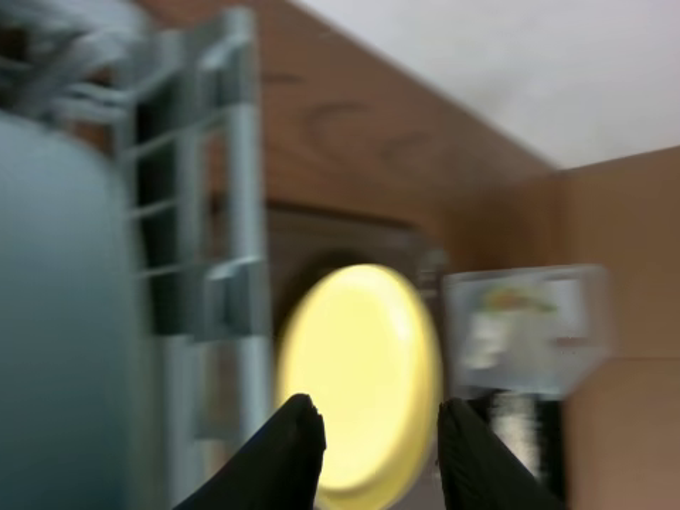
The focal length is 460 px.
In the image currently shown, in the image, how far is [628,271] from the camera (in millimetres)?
899

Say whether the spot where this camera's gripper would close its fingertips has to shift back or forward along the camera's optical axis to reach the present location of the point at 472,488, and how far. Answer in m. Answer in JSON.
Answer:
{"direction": "back", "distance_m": 0.029}

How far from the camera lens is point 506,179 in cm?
70.7

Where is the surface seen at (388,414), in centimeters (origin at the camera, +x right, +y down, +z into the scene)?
(4.3, 13.9, 39.9)

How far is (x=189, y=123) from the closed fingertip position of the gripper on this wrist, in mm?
170

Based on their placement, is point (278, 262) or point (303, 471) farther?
point (278, 262)

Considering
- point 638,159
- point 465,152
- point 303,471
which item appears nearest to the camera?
point 303,471

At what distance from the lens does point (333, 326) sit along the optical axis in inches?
14.17

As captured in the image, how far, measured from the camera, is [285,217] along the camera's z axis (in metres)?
0.338

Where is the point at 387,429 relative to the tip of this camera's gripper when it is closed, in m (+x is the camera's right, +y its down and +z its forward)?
(0.035, 0.118, 0.302)

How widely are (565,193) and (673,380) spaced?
1.429 feet

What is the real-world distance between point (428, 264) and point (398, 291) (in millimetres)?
82

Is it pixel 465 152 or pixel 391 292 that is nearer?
pixel 391 292

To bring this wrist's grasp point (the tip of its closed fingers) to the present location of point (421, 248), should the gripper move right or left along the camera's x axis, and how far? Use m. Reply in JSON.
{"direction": "right", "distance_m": 0.077}

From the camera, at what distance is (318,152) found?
38.1 cm

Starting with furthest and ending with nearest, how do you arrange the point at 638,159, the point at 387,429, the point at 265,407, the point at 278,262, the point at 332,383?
the point at 638,159 > the point at 387,429 > the point at 332,383 > the point at 278,262 > the point at 265,407

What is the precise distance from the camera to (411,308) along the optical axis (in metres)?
0.422

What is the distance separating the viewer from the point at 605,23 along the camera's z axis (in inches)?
16.82

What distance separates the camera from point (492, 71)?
518 millimetres

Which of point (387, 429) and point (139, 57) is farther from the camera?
point (387, 429)

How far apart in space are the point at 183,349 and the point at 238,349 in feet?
0.115

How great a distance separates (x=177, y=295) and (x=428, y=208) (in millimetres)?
348

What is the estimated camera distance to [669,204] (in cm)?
85.4

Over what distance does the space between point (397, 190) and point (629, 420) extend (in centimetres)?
79.2

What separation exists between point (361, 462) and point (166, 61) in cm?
31.1

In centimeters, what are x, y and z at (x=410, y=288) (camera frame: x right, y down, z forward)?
(7.0, 3.3, 45.4)

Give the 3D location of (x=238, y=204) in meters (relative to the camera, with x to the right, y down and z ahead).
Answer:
(-0.041, -0.020, 0.191)
